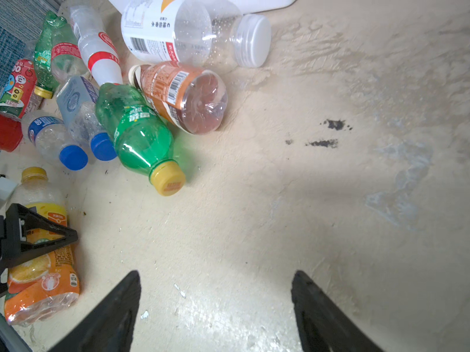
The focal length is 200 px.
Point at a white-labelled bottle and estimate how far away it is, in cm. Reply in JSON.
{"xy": [97, 49], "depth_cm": 30.6}
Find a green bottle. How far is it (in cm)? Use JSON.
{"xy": [140, 135], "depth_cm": 19.6}
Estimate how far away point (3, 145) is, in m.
0.457
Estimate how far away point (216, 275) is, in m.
0.181
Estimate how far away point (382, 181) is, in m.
0.145
